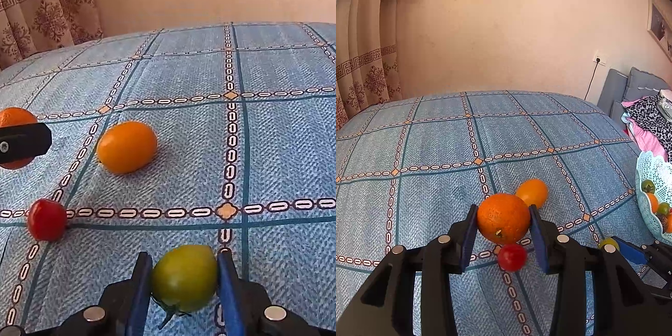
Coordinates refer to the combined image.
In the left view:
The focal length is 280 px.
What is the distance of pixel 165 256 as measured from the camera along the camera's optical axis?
0.114 m

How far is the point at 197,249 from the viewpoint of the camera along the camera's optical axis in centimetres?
11.4

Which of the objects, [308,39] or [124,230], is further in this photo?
[308,39]

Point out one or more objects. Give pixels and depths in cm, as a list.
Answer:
- green tomato (185,277): 10.4 cm
- blue bedspread (302,141): 19.3 cm

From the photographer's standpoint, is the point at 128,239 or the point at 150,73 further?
the point at 150,73

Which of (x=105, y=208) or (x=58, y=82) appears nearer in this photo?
(x=105, y=208)

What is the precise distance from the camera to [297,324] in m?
0.065

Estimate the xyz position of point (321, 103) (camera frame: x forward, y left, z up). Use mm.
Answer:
(219, -134, 59)

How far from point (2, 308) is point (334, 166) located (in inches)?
9.36

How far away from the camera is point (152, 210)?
17.9 centimetres

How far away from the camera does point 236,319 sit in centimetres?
7.5

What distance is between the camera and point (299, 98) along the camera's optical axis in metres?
0.232

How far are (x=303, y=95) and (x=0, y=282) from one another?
28.9 centimetres

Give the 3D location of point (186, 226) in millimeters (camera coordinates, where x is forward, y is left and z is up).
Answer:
(164, -11, -34)

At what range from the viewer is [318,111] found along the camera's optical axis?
0.696 feet

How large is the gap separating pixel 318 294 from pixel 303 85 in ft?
0.656

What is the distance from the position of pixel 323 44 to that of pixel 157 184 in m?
0.298

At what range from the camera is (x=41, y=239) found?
167mm
